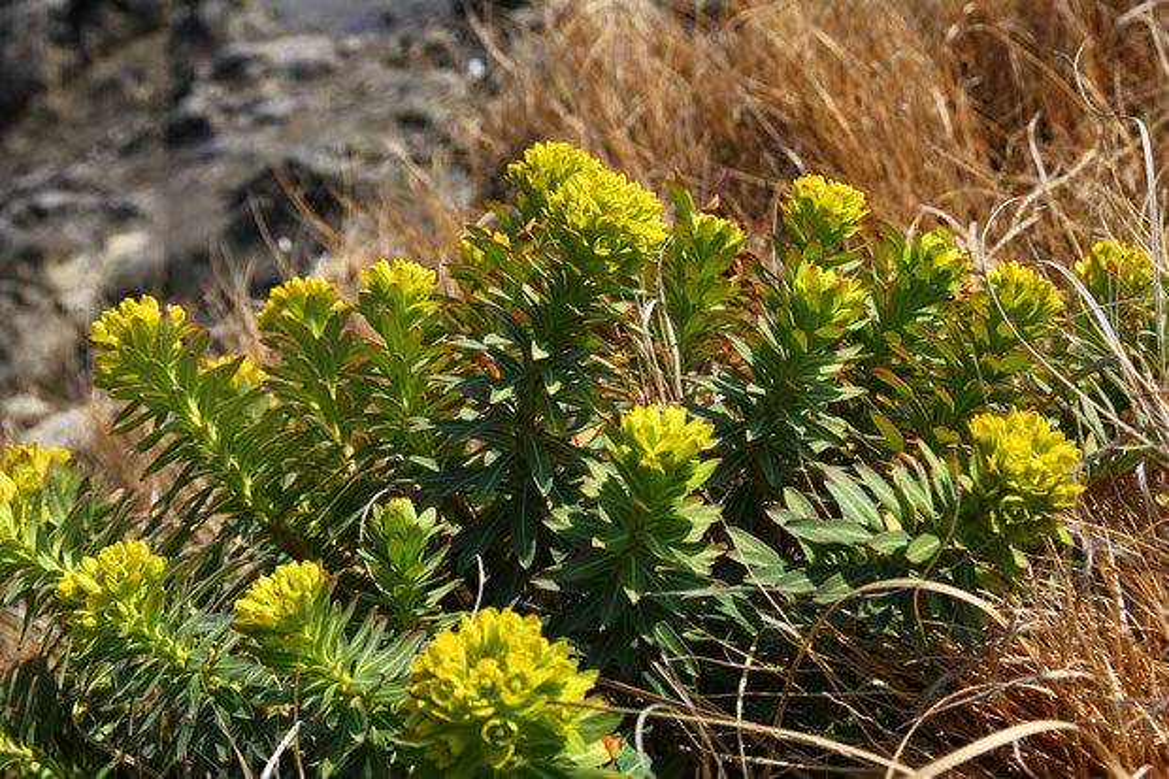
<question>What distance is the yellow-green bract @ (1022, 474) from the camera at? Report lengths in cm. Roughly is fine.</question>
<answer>About 75cm</answer>
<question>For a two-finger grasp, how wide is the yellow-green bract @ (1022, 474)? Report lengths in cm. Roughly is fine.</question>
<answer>About 5cm</answer>
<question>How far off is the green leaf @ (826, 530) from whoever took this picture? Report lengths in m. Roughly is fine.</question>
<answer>About 0.79m</answer>
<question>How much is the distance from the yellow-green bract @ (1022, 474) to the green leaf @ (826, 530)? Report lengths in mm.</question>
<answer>About 106mm</answer>
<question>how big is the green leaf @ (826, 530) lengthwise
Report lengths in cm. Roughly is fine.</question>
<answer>About 5cm</answer>
